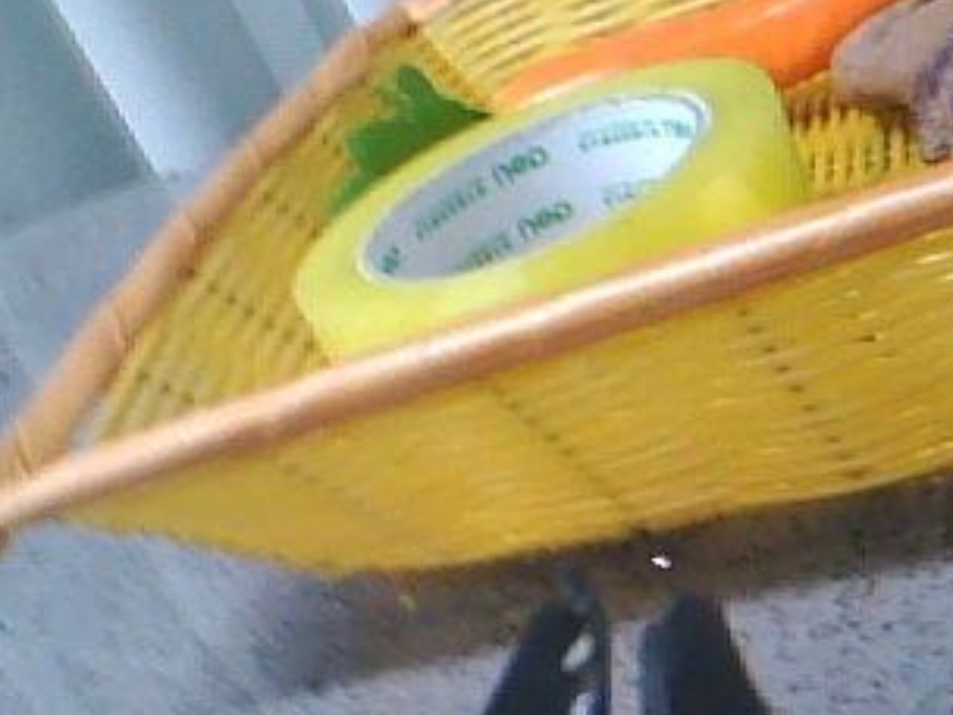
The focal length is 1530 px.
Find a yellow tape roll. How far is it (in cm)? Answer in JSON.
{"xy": [578, 186], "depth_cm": 36.8}
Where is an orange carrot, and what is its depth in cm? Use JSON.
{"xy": [788, 23], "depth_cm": 42.1}
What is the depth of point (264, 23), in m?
0.741
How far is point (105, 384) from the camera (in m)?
0.324
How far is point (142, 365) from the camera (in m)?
0.335
